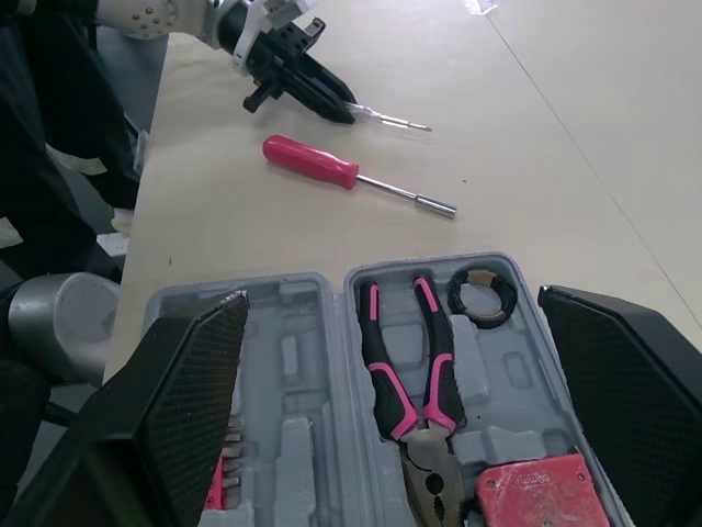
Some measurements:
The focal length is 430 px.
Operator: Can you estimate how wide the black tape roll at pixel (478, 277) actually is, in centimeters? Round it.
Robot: 4cm
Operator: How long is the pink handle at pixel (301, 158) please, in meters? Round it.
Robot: 0.09m
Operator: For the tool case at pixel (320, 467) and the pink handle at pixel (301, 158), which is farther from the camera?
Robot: the pink handle
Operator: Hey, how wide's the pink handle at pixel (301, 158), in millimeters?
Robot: 24mm
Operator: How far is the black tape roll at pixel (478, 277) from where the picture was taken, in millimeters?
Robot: 300mm
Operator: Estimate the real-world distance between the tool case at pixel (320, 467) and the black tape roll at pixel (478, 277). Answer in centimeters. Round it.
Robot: 16cm
